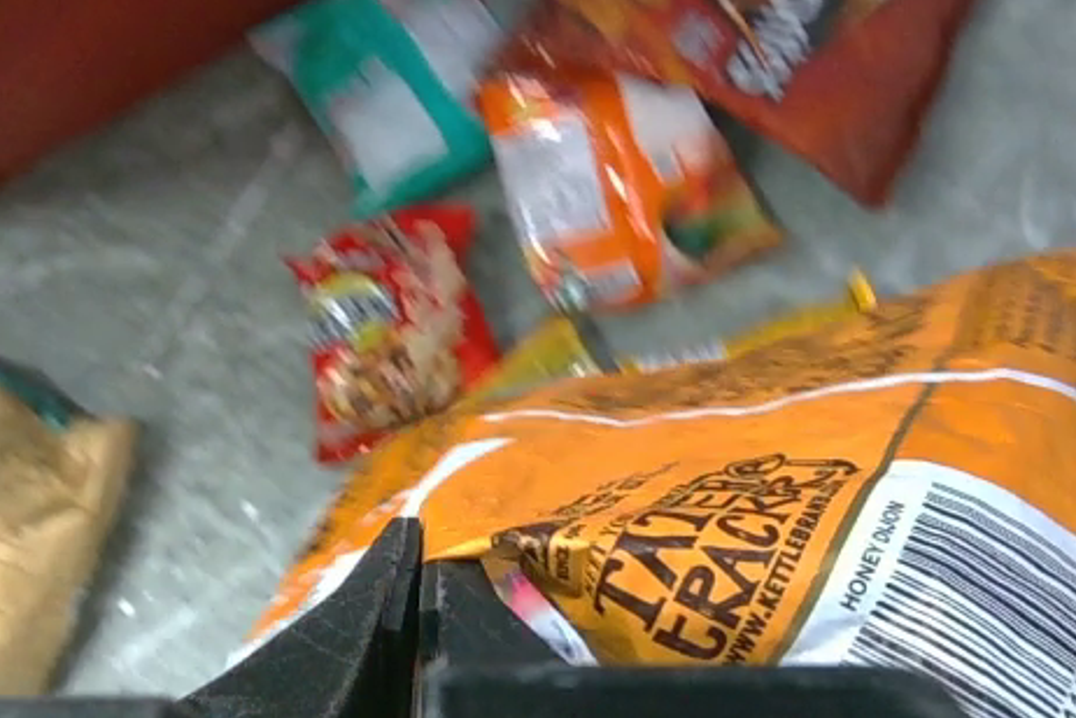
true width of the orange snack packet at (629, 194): 11.2cm.
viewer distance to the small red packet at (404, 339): 48.4cm.
